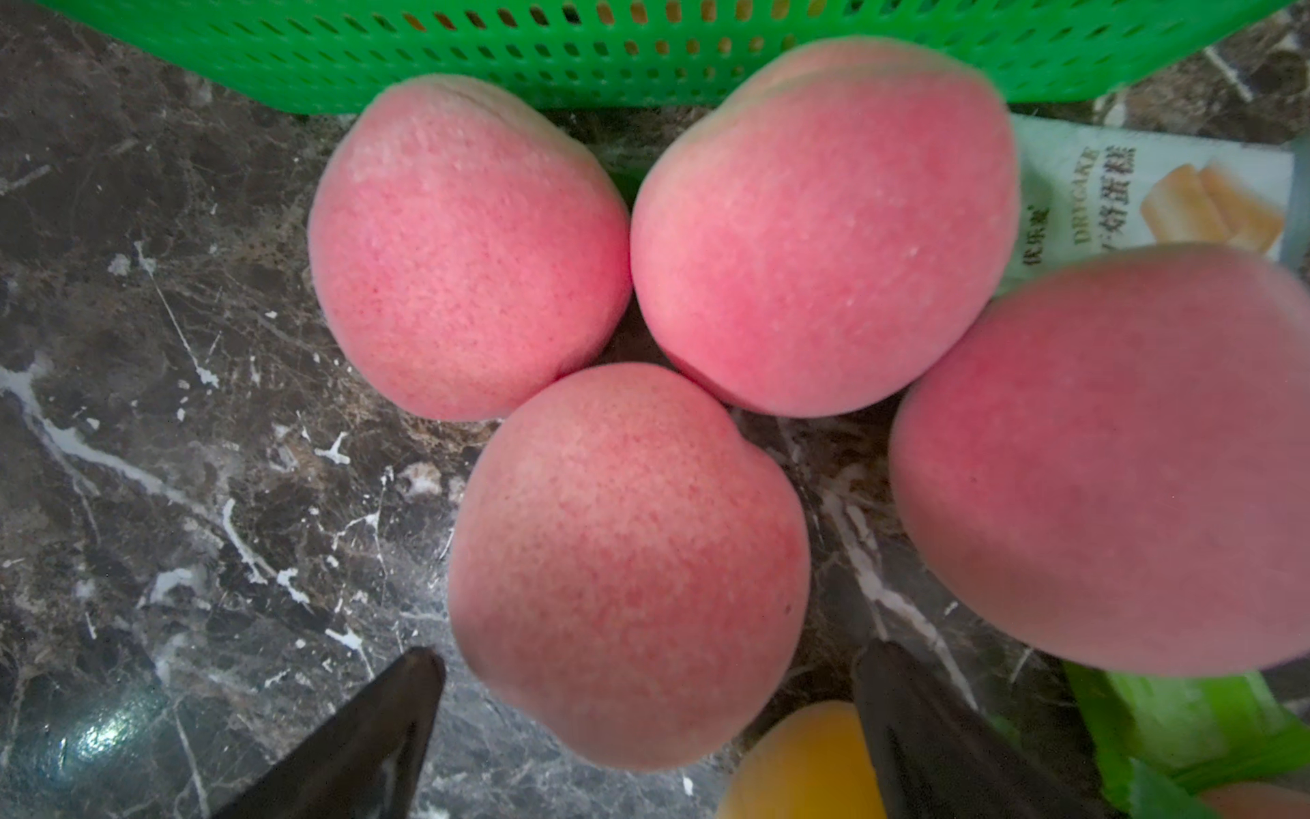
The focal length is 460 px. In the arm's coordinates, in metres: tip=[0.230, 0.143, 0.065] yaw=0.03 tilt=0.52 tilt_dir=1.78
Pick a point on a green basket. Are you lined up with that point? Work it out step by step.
Green basket: pixel (311, 55)
Where the gripper would land: (656, 668)
Error right in the picture ≈ -0.093 m
Error up in the picture ≈ 0.138 m
Picture right, in the arm's axes = (cos(yaw), sin(yaw)) = (cos(0.03), sin(0.03)) = (1.000, 0.030)
Picture up, in the arm's axes = (-sin(yaw), cos(yaw)) = (-0.030, 1.000)
Move = error right × picture right + error up × picture up = -0.093 × (1.000, 0.030) + 0.138 × (-0.030, 1.000) = (-0.097, 0.135) m
Goal = tip + move = (0.230, 0.143) + (-0.097, 0.135) = (0.133, 0.278) m
Length of the move = √((-0.097)² + 0.135²) = 0.166 m
Lined up (within 0.02 m)? 0.166 ≥ 0.02, so no
